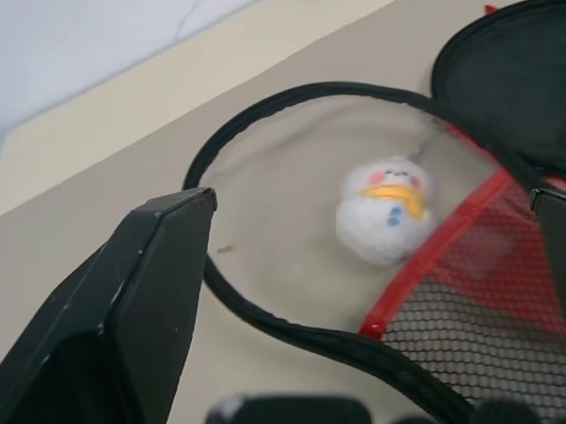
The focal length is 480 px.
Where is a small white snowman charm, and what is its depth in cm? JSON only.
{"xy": [384, 209], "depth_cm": 25.4}
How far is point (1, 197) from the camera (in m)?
0.498
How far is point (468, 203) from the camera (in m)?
0.226
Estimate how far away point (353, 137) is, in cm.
34.5
